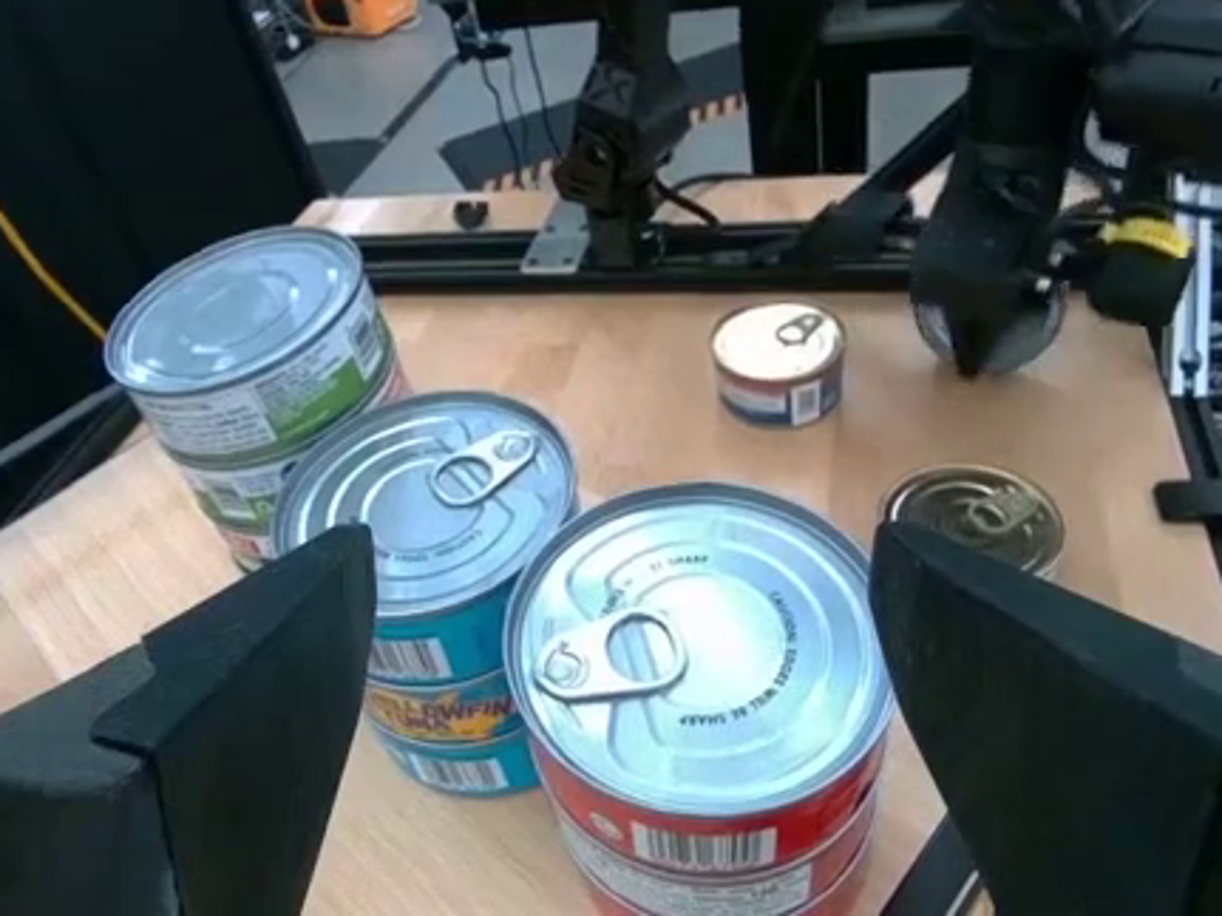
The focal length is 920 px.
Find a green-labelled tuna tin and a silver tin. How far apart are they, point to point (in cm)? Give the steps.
Green-labelled tuna tin: at (250, 344), depth ≈ 27.4 cm
Silver tin: at (693, 642), depth ≈ 20.5 cm
Offset across the image ≈ 13.9 cm
Depth offset = 27.4 − 20.5 = 6.9 cm
Total distance = √(offset across the image² + depth offset²) = √(13.9² + 6.9²) = 15.5 cm
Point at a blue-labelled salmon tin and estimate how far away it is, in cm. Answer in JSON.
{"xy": [446, 466], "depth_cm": 26.6}
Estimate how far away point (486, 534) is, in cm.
24.5
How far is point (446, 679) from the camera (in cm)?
24.3
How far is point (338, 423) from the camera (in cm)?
28.7
